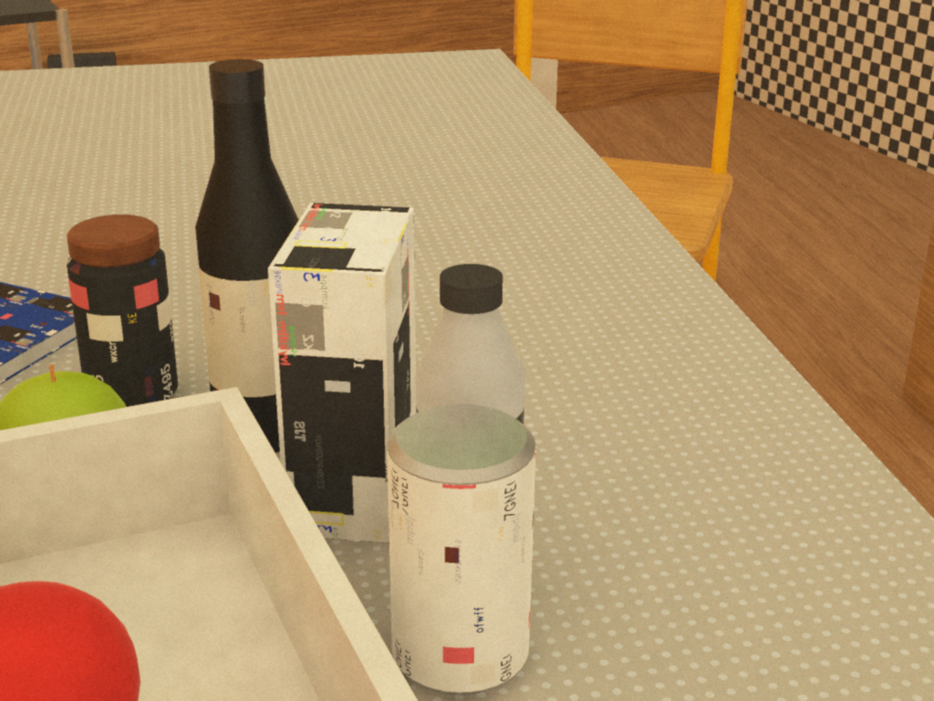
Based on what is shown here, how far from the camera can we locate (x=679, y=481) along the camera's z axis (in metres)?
0.785

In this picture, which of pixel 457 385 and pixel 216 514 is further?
pixel 216 514

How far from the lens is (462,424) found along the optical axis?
598mm

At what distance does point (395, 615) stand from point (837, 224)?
10.177ft

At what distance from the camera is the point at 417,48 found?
4064 millimetres

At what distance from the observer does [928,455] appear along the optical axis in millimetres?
2455

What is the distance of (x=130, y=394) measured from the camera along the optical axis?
0.842 m

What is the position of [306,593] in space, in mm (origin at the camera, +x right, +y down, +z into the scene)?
(-72, 109, 597)

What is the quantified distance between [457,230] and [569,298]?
0.166m

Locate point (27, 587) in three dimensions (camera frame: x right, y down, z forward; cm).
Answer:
(-16.7, 9.0, 50.5)

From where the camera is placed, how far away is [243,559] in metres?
0.708

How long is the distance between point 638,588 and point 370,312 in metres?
0.200

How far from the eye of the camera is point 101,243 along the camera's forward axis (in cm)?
80.2

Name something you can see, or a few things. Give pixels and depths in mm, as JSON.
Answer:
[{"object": "box", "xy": [344, 359], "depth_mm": 678}, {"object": "jar", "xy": [122, 307], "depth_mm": 815}]

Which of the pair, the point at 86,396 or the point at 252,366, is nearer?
the point at 86,396

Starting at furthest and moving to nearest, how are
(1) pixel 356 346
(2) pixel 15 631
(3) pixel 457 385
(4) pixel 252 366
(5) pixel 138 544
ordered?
(4) pixel 252 366
(5) pixel 138 544
(1) pixel 356 346
(3) pixel 457 385
(2) pixel 15 631

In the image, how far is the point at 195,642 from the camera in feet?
2.120

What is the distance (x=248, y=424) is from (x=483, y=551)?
172mm
